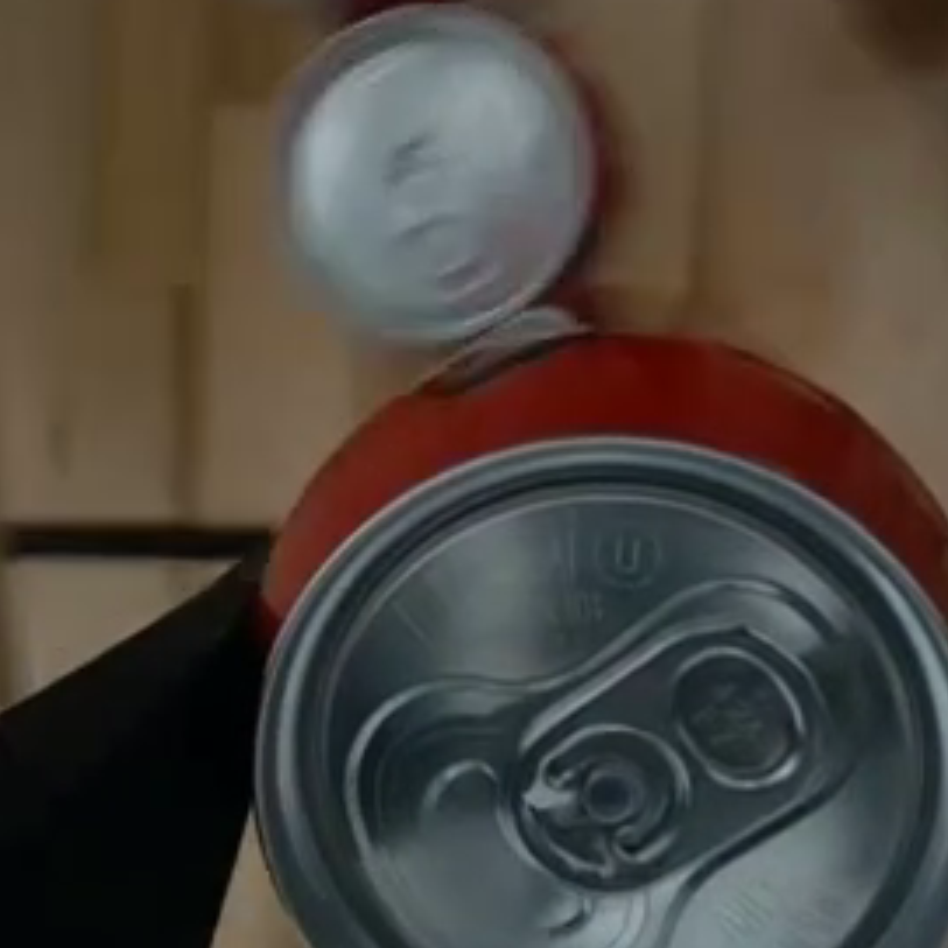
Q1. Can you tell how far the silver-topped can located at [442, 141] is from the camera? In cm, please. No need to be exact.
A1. The camera is separated from the silver-topped can located at [442, 141] by 19cm.

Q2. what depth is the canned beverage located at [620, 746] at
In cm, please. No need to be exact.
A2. Measured from the camera, the canned beverage located at [620, 746] is 8cm away.

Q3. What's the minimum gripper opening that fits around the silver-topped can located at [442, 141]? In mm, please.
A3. The silver-topped can located at [442, 141] measures 53mm across.

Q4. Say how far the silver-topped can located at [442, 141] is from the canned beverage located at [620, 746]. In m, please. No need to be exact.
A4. distance from the silver-topped can located at [442, 141] to the canned beverage located at [620, 746] is roughly 0.13m

